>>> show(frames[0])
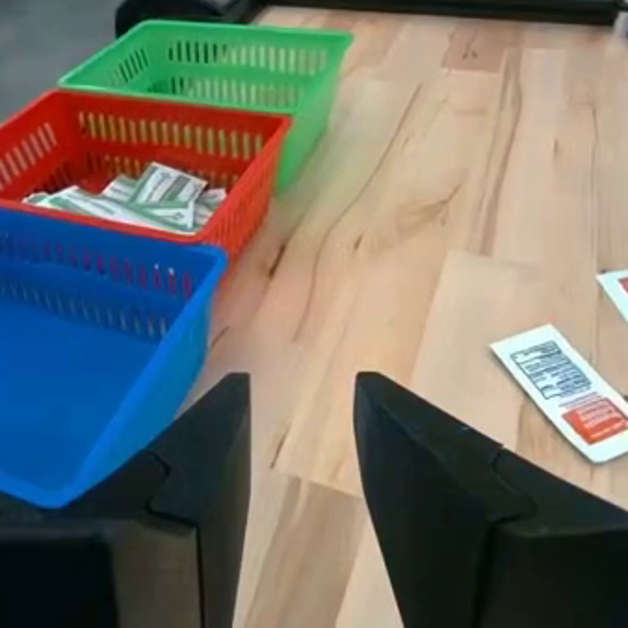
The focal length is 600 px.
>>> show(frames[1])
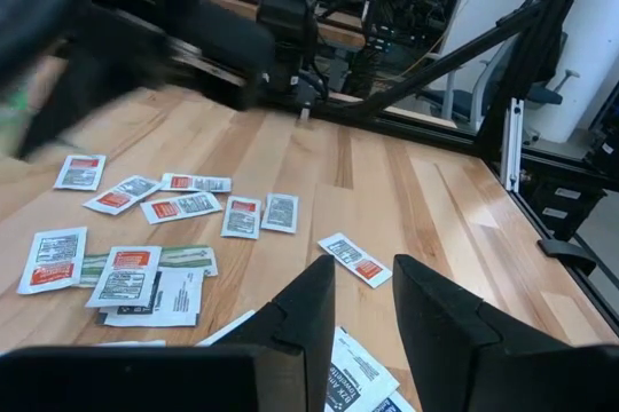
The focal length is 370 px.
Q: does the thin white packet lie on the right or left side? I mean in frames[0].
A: right
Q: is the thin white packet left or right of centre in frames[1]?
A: left
